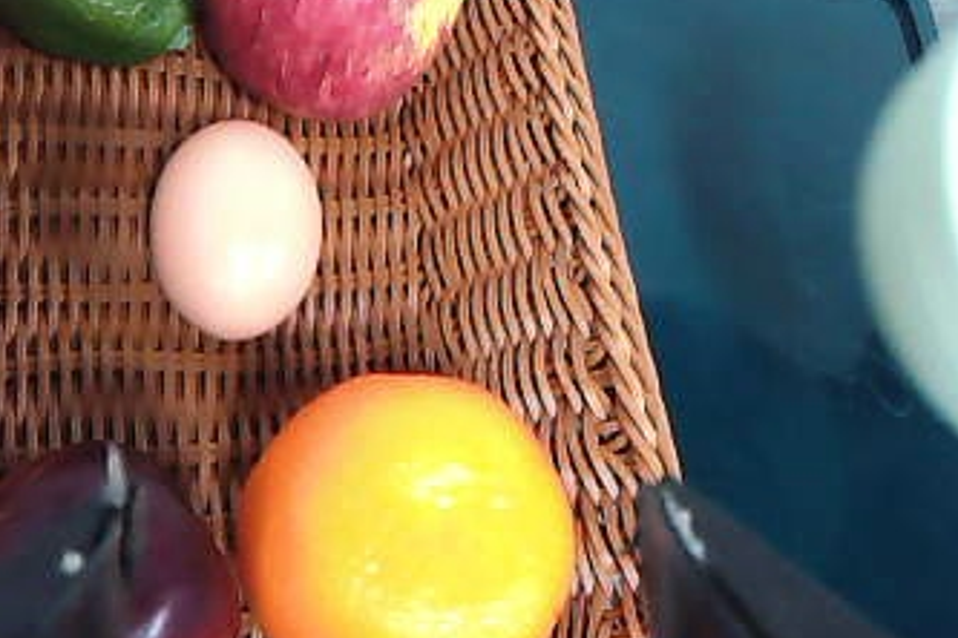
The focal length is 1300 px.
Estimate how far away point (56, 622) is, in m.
0.098
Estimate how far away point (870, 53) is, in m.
0.487
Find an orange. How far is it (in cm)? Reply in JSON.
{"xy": [407, 533], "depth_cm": 28.0}
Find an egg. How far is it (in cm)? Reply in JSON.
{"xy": [234, 216], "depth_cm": 32.3}
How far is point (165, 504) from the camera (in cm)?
27.0
